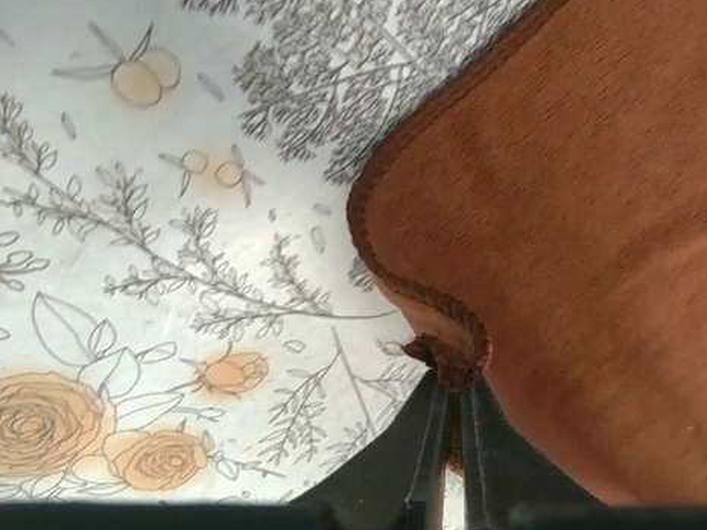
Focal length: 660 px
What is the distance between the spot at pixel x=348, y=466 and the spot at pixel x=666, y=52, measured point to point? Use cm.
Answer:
roughly 17.8 centimeters
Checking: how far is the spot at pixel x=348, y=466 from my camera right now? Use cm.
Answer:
roughly 9.1 centimeters
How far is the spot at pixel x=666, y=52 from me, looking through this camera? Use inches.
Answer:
roughly 7.9 inches
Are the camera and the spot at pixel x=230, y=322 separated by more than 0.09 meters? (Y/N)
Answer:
Y
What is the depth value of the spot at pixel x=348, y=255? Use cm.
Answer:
roughly 20.5 centimeters
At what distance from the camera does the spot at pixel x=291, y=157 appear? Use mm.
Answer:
roughly 182 millimeters
